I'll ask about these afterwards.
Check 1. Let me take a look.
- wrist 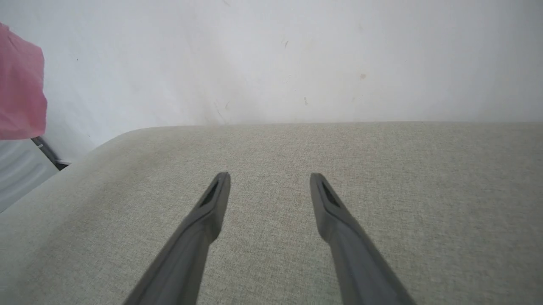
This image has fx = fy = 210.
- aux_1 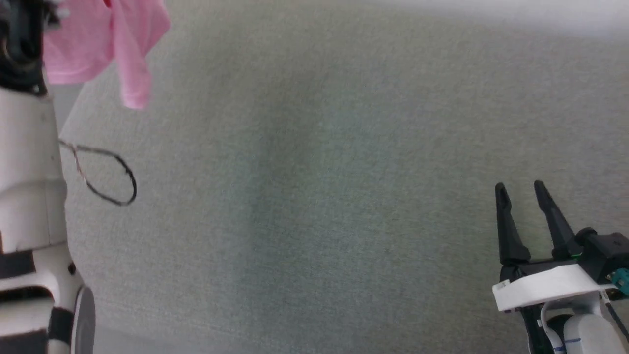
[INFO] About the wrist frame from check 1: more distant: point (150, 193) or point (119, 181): point (119, 181)
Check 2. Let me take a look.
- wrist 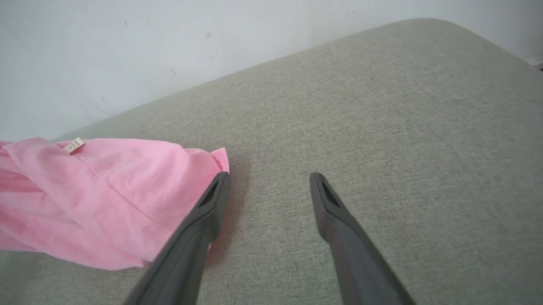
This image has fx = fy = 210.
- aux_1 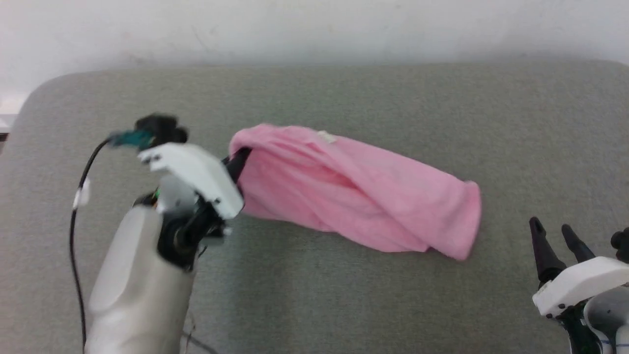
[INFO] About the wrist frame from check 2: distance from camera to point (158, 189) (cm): 17.1
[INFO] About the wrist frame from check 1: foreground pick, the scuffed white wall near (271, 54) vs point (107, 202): point (107, 202)
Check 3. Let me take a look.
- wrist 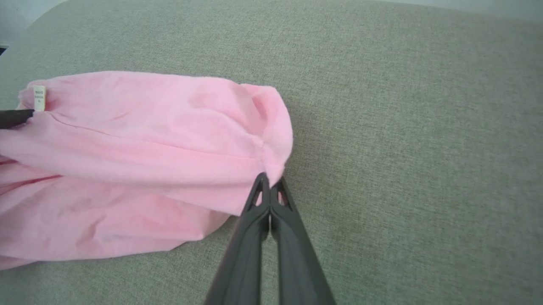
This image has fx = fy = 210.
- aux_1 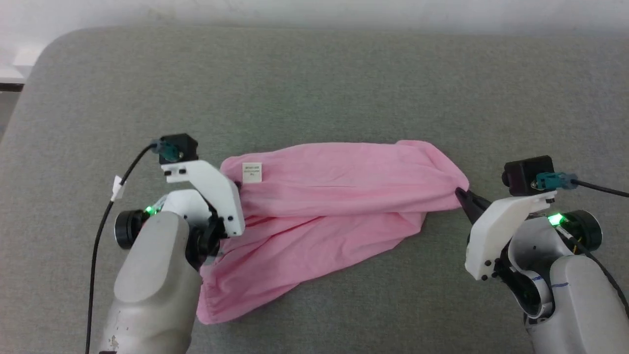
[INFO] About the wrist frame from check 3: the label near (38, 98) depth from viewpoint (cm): 18.6
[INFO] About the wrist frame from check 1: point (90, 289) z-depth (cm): 18.2
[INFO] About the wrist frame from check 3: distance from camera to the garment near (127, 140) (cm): 15.0
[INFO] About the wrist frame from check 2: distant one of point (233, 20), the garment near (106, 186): point (233, 20)
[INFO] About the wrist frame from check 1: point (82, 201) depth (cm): 29.4
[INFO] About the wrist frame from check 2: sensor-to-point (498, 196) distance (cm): 15.1
